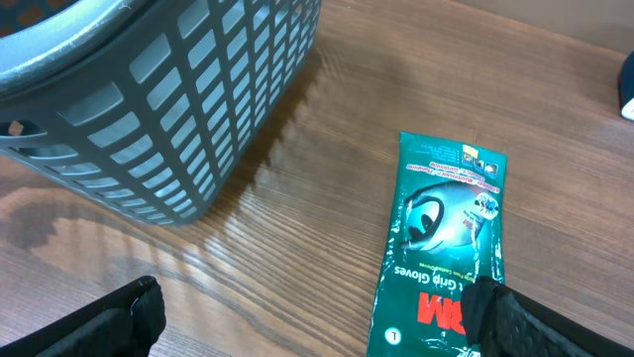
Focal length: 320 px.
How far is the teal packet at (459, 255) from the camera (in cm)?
35.3
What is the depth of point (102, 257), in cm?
34.3
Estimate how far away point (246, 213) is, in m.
0.38
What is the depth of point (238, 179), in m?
0.39
